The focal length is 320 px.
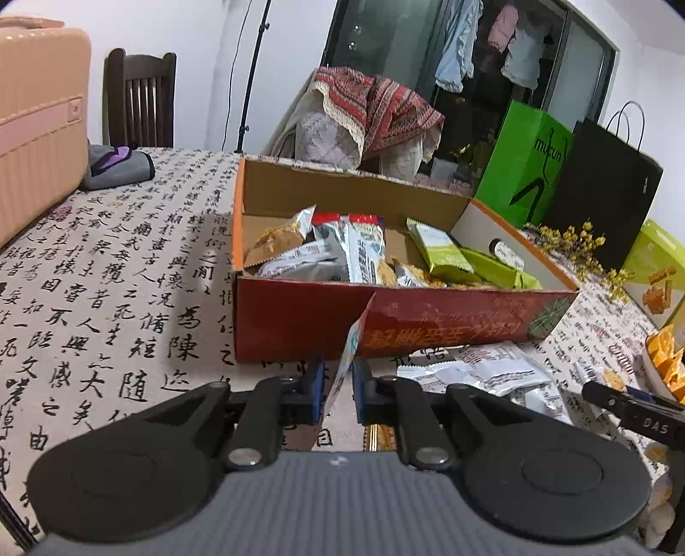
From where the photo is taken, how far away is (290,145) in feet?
3.528

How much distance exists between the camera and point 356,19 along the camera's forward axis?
140.6 centimetres

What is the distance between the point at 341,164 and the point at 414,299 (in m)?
0.920

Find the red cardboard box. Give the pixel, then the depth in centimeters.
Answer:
(428, 325), 21.7 centimeters

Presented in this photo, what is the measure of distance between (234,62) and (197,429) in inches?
70.08

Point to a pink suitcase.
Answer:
[34, 119]

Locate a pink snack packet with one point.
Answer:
(353, 342)

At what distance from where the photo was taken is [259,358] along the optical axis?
0.199m

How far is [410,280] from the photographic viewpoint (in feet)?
0.893

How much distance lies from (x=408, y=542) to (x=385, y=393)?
58 millimetres

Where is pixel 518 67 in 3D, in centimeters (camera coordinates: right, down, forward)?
(167.0, -204.2, 213.2)

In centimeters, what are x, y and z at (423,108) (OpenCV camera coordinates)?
(31.9, -67.6, 106.6)

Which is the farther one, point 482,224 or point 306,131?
point 306,131

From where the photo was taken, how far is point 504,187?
0.583 m

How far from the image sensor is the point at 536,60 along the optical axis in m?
2.080

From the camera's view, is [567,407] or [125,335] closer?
[125,335]

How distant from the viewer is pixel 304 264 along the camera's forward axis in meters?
0.219

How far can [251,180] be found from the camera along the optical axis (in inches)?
13.44

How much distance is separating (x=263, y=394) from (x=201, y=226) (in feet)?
0.944

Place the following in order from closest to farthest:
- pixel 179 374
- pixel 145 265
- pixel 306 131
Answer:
pixel 179 374 → pixel 145 265 → pixel 306 131
